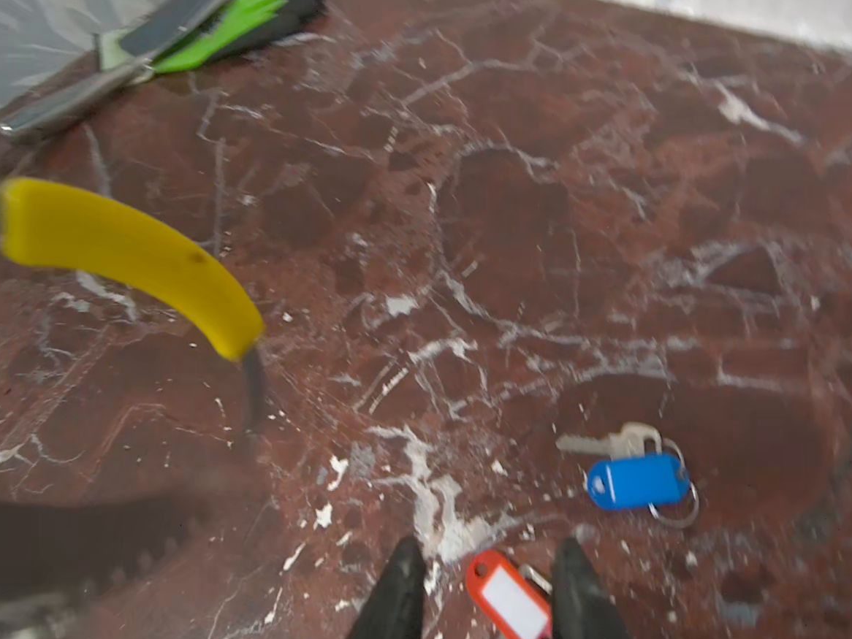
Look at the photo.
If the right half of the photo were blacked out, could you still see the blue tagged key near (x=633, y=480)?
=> no
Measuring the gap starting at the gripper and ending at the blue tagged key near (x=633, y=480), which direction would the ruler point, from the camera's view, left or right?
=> right
